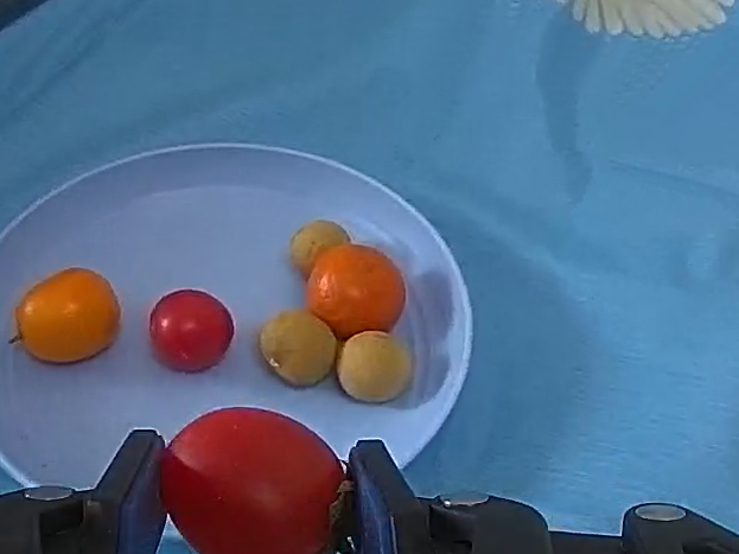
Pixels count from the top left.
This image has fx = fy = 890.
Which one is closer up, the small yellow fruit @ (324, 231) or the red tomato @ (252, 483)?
The red tomato

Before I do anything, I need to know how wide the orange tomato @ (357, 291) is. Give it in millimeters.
Approx. 38 millimeters

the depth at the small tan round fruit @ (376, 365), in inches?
Approx. 12.6 inches

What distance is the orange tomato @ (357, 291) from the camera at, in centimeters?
Approx. 33.7 centimeters

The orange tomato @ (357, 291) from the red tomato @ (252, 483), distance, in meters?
Approx. 0.219 meters

